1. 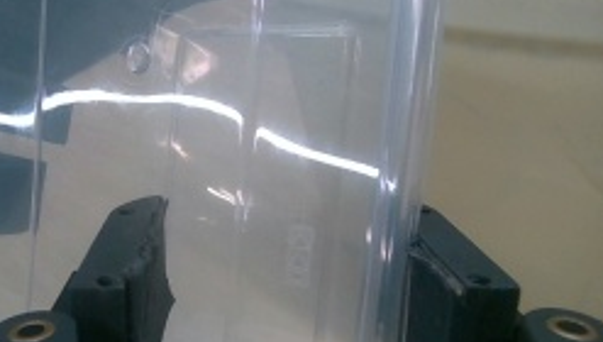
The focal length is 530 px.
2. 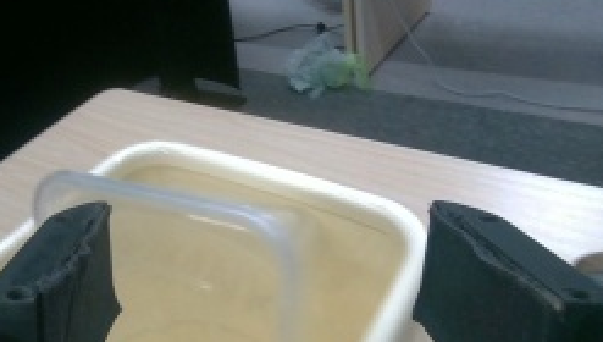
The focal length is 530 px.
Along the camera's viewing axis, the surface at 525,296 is 3 in out.
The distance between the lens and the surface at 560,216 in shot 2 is 15 in.
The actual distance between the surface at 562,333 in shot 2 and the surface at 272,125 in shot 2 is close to 18 in.
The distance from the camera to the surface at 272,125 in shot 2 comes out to 21 in.
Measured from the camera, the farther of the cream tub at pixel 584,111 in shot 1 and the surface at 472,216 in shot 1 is the surface at 472,216 in shot 1.
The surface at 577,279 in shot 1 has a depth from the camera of 8 in.
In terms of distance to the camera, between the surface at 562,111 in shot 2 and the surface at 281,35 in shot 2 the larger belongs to the surface at 281,35 in shot 2.
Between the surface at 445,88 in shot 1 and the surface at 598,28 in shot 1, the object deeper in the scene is the surface at 445,88 in shot 1.
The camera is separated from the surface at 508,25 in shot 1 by 6 in.
